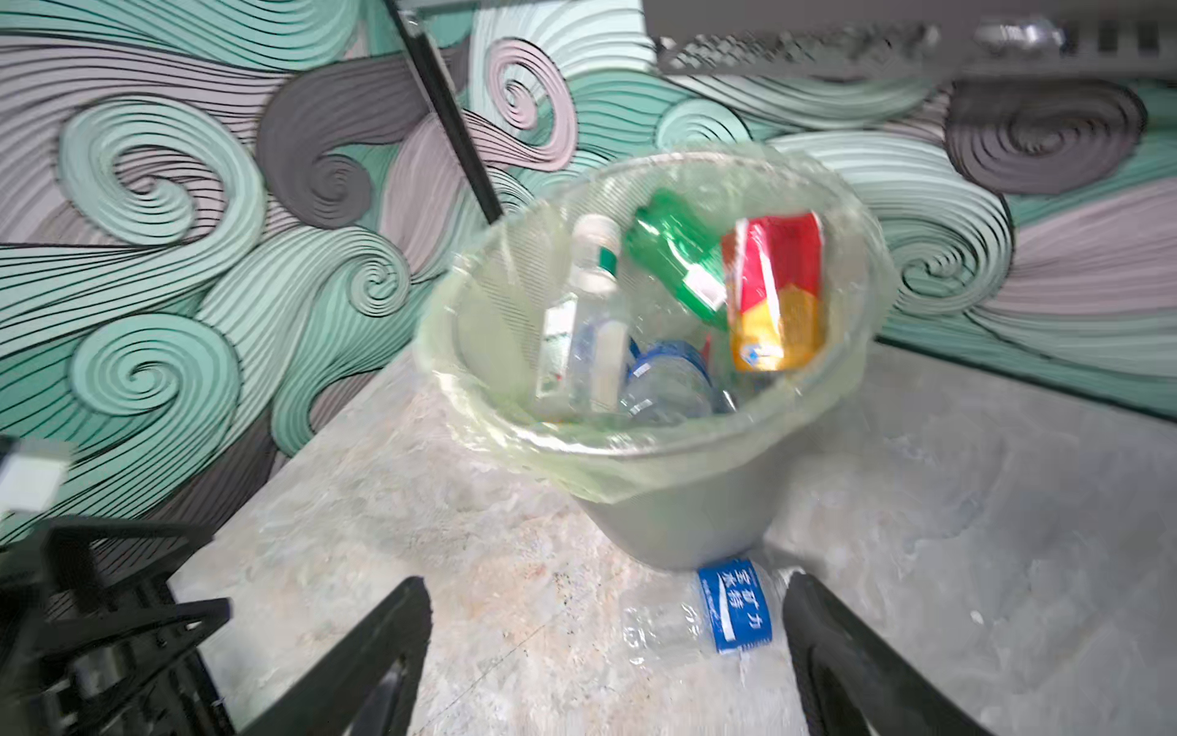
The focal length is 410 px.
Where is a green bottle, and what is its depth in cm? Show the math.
Pixel: (672, 243)
Endpoints: (666, 286), (713, 233)
Size in pixels = sqrt((713 - 666)**2 + (286 - 233)**2) = 71 px
Actual size ~ 5.4 cm
Depth = focal length * actual size / size in pixels = 410 * 5.4 / 71 = 31.2 cm
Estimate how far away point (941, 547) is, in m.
0.378
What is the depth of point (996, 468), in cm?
40.6
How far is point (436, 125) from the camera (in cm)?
71.2
